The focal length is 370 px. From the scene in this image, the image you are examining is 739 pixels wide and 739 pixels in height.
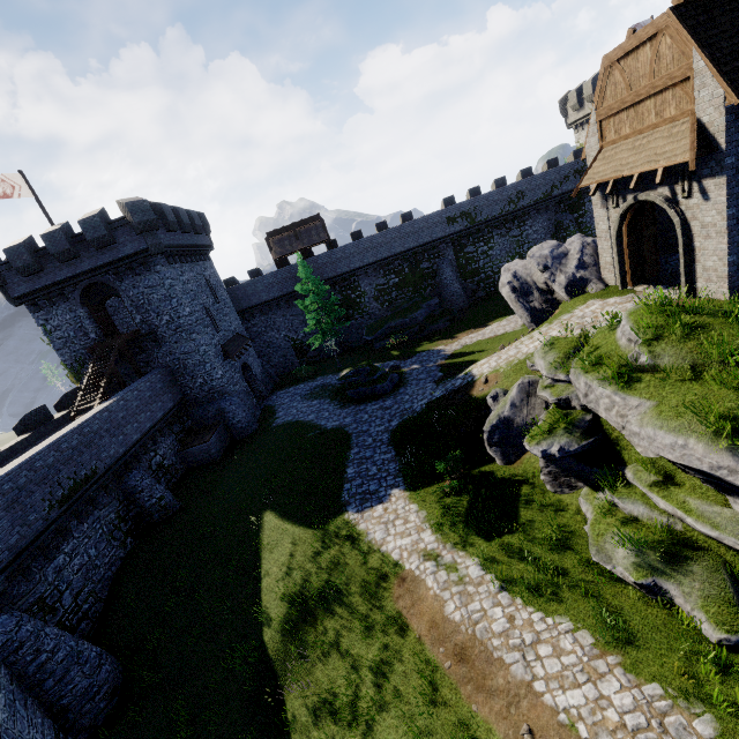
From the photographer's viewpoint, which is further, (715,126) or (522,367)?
(522,367)

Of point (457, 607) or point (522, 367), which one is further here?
point (522, 367)

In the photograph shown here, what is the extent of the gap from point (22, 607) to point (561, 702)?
1754cm

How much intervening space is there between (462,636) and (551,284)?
54.5ft

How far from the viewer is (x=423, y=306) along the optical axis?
3641 centimetres

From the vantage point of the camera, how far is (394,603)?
1187 centimetres

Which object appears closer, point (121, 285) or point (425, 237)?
point (121, 285)

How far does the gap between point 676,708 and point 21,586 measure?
778 inches

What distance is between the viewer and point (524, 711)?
8.02 meters

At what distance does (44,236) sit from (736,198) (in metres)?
33.4

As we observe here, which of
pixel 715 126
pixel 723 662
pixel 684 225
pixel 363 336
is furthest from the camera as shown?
pixel 363 336

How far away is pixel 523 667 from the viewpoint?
8531 mm

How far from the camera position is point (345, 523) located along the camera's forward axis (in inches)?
593

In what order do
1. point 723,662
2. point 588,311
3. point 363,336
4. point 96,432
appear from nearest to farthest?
point 723,662 → point 588,311 → point 96,432 → point 363,336

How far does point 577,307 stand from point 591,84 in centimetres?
3368

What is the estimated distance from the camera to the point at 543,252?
20.0 meters

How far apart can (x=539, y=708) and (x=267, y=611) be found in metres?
9.33

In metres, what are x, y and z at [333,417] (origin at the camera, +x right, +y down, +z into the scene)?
(-2.43, 3.20, 24.70)

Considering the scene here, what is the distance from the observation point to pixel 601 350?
11.1 meters

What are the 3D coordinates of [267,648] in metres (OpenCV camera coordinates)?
(-3.45, 9.41, 12.47)

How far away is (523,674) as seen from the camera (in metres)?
8.41

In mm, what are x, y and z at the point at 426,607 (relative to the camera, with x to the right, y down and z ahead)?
(1702, 7098, 11000)

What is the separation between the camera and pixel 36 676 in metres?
12.1
